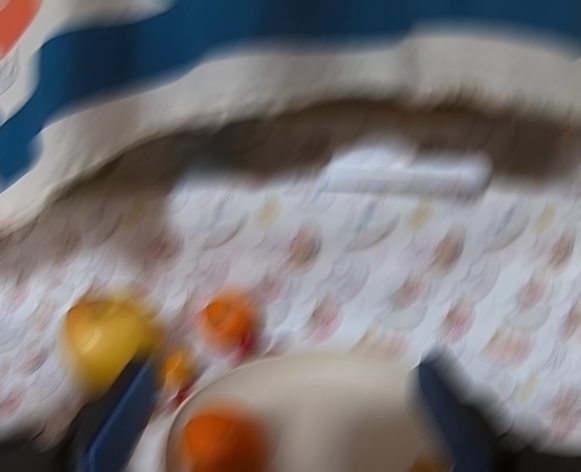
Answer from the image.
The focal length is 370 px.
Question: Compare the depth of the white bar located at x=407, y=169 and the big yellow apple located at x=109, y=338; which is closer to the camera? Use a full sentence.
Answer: When the white bar located at x=407, y=169 and the big yellow apple located at x=109, y=338 are compared by distance to the camera, the closer is the big yellow apple.

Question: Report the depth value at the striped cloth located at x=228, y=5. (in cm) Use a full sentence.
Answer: From the lens, the striped cloth located at x=228, y=5 is about 21.7 centimetres away.

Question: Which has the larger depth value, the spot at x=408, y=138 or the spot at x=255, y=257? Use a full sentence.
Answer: Comparing how far the spot at x=408, y=138 and the spot at x=255, y=257 are from the camera, the farther is the spot at x=408, y=138.

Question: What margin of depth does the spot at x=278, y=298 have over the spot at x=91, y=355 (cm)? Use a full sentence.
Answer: With the spot at x=91, y=355 set to zero depth, the spot at x=278, y=298 sits at 11.3 centimetres.

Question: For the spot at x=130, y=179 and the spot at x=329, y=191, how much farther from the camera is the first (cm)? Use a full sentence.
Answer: The distance from the camera to the spot at x=130, y=179 minus the distance to the spot at x=329, y=191 comes out to 9.3 centimetres.

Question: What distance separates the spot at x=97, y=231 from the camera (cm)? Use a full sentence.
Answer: The distance between the camera and the spot at x=97, y=231 comes out to 34.4 centimetres.

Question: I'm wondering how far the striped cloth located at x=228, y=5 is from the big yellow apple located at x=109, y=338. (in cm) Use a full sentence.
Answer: The actual distance between the big yellow apple located at x=109, y=338 and the striped cloth located at x=228, y=5 is close to 25.5 centimetres.

